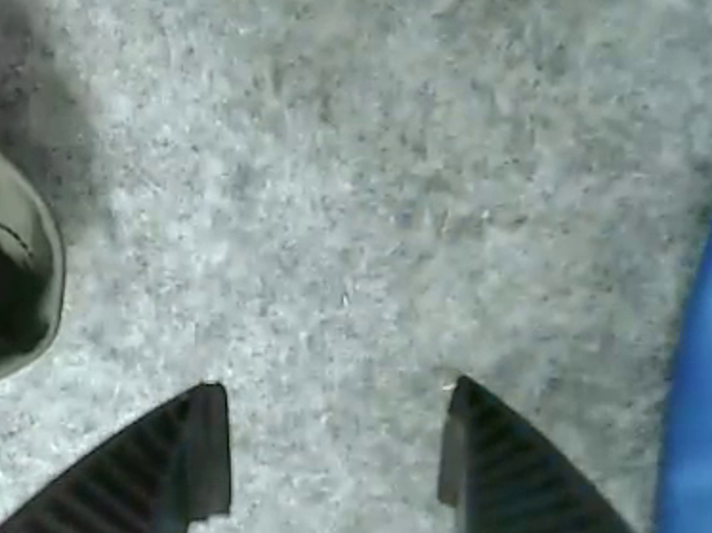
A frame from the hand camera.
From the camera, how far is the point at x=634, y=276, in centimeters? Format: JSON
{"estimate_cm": 17.8}
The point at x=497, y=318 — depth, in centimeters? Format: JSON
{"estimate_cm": 18.0}
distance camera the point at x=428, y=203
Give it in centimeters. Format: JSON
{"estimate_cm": 16.6}
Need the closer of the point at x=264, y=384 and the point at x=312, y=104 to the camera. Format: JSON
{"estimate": "point at x=312, y=104"}
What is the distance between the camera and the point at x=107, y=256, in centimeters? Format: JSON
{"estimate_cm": 16.5}
